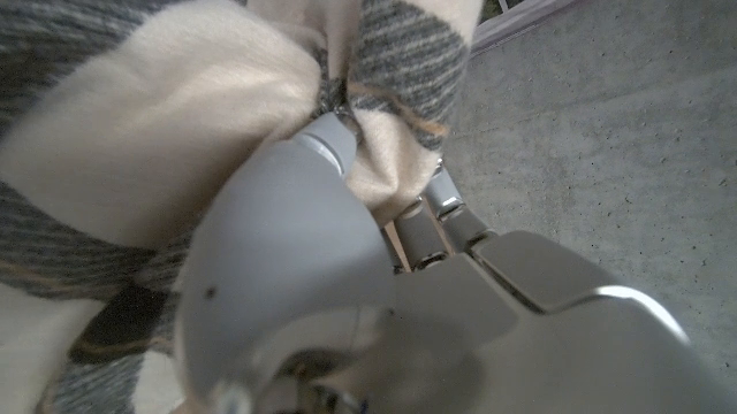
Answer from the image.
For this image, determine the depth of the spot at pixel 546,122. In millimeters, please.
687 millimeters
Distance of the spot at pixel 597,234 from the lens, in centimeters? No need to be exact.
64 centimeters
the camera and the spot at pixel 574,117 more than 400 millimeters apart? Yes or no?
yes
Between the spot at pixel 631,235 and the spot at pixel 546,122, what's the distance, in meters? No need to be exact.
0.32 meters
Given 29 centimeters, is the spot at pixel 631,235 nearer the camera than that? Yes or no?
no
